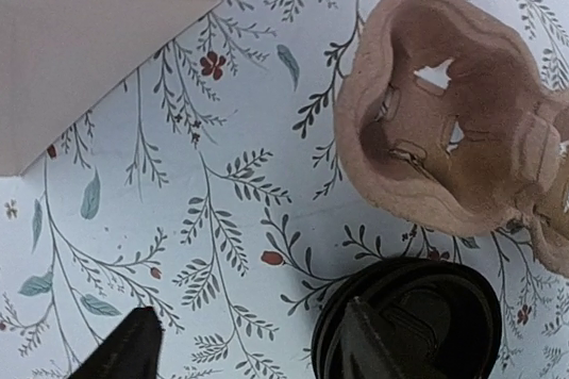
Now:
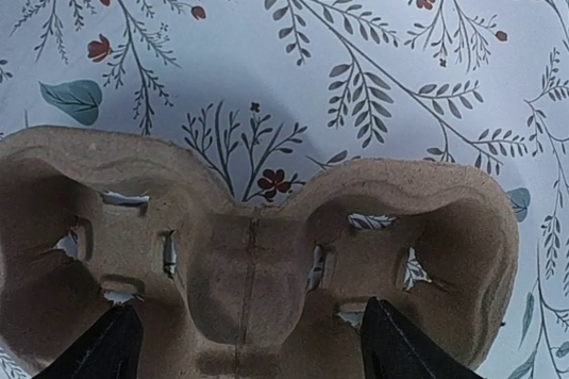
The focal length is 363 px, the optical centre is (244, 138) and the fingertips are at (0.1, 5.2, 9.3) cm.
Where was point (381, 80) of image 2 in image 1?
[564, 66]
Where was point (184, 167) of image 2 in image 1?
[525, 52]
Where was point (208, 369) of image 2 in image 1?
[518, 200]
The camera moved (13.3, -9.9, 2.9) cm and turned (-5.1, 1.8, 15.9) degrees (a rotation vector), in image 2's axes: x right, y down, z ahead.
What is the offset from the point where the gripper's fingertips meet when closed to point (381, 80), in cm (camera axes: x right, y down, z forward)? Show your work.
In image 1: (564, 66)
Lens distortion: too large to triangulate
Depth by eye ~ 15.1 cm
Right of the camera ~ 6.1 cm
Down from the camera ~ -2.6 cm
From the fingertips = (right, down, depth) - fingertips = (6.1, -2.6, 15.1) - (0.1, 5.2, 9.3) = (6.0, -7.8, 5.8) cm
Is that point where the fingertips would close? no
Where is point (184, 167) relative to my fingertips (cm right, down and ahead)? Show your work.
In image 1: (525, 52)
Lens distortion: too large to triangulate
Depth by eye ~ 10.7 cm
Right of the camera = (x - centre x) * depth / focal length = (184 - 244) * 10.7 / 363 = -1.8 cm
Down from the camera = (y - centre y) * depth / focal length = (167 - 138) * 10.7 / 363 = 0.9 cm
From the fingertips = (right, down, depth) - fingertips = (-1.8, 0.9, 10.7) - (0.1, 5.2, 9.3) = (-1.9, -4.3, 1.4) cm
Is that point where the fingertips would close? no
